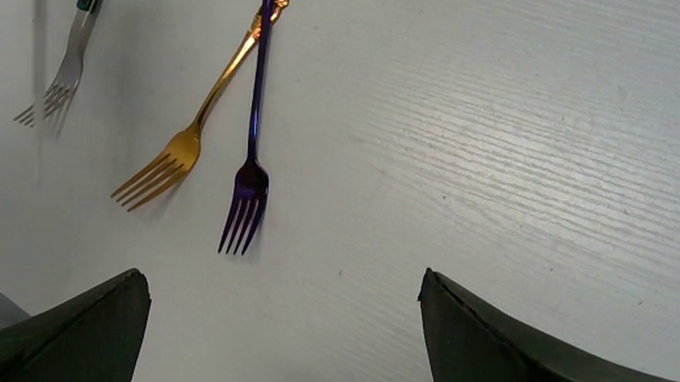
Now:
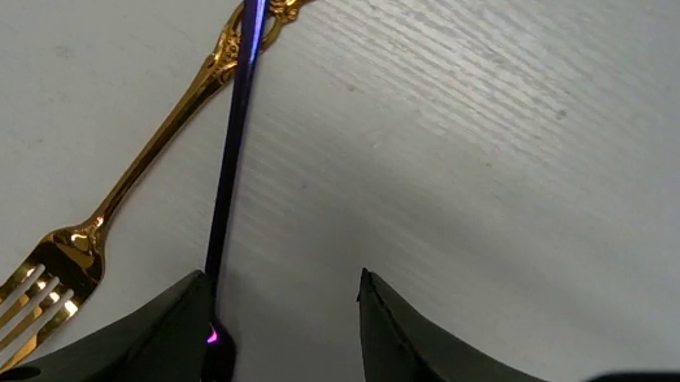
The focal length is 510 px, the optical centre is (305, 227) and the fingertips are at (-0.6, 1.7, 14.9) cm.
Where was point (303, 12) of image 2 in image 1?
[291, 1]
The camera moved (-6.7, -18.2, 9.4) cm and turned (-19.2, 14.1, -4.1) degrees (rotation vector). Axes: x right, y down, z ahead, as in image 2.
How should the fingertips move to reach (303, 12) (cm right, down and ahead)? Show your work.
Same point in image 1: (291, 1)
Lens distortion: small
With the camera's turn undone = (291, 1) rotated by (19.2, -14.1, 4.1) degrees = (169, -273)
Shift in y = -273 − 12 = -285 px
Pixels from centre = -273 − 227 = -500 px
Depth = (focal length × move down − pixels from centre × move ahead) ÷ shift = (510 × (-18.2) − (-500) × 9.4) ÷ (-285) = (-9282 − (-4700)) ÷ (-285) = -4582 ÷ (-285) = 16.1 cm
Right of the camera = (x − centre x) × depth ÷ focal length = (303 − 305) × 16.1 ÷ 510 = -0.1 cm
Down from the camera = (y − centre y) × depth ÷ focal length = (12 − 227) × 16.1 ÷ 510 = -6.8 cm
Offset = (right, down, depth) − fingertips = (-0.1, -6.8, 16.1) − (-0.6, 1.7, 14.9) = (0.5, -8.5, 1.2) cm
Between the fingers? no
